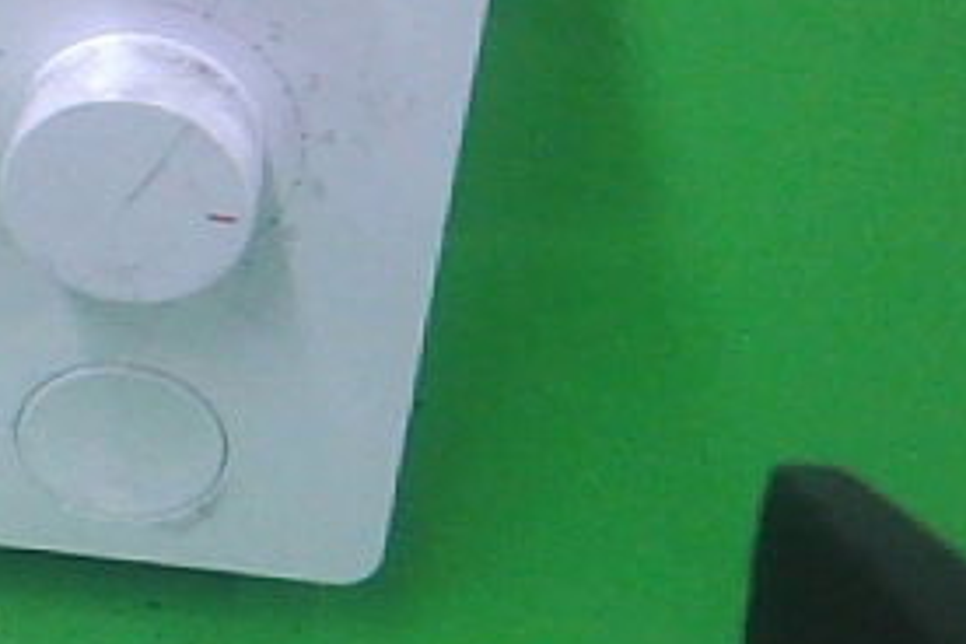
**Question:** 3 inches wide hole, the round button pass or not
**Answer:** Yes.

